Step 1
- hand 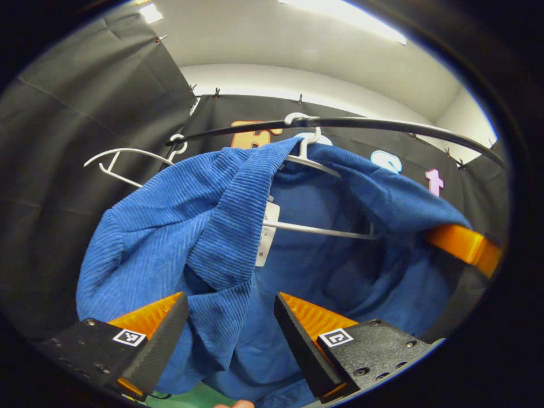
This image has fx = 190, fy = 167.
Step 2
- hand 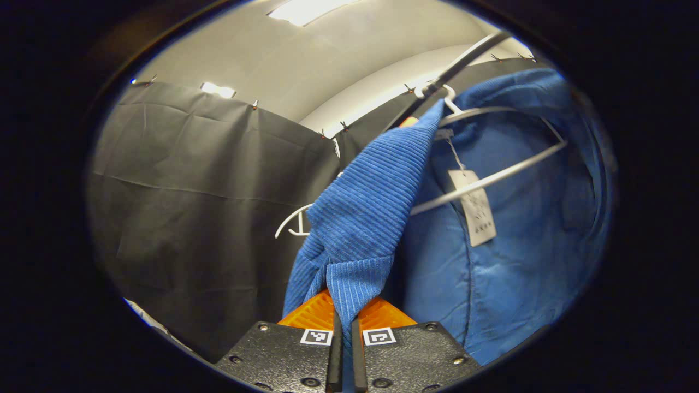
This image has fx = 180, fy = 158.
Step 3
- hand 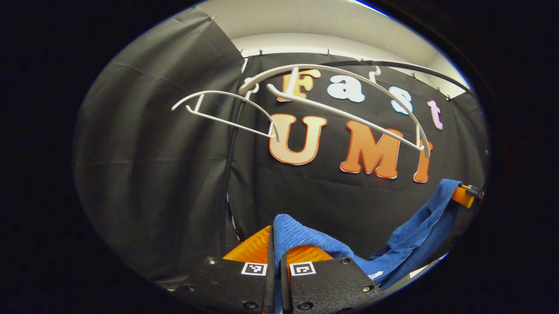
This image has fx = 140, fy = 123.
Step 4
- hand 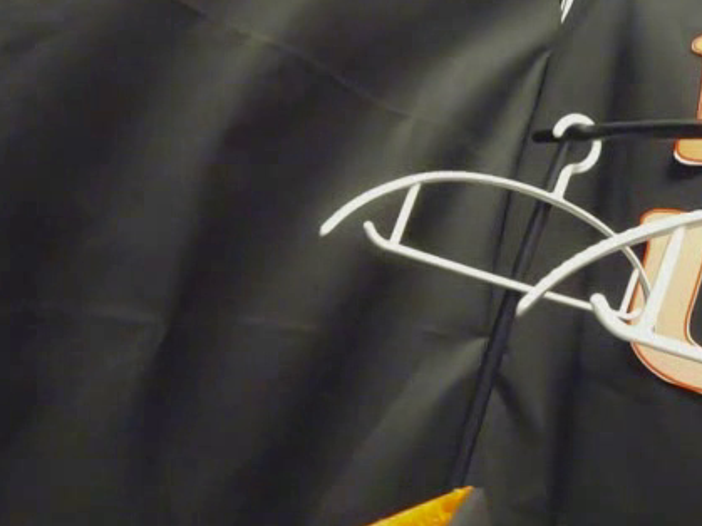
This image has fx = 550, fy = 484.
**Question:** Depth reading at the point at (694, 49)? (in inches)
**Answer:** 27.3in.

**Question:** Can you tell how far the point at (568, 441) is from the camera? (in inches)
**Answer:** 30.9in.

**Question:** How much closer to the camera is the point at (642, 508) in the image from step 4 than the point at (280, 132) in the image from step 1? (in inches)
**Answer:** 7.3in.

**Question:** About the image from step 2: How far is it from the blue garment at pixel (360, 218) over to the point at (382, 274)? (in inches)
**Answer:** 1.8in.

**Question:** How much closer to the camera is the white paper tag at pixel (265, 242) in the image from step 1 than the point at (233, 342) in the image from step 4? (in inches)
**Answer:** 22.8in.

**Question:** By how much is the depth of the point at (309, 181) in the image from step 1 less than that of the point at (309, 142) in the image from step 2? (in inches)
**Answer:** 32.3in.

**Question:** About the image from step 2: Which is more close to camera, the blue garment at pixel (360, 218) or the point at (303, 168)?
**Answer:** The blue garment at pixel (360, 218).

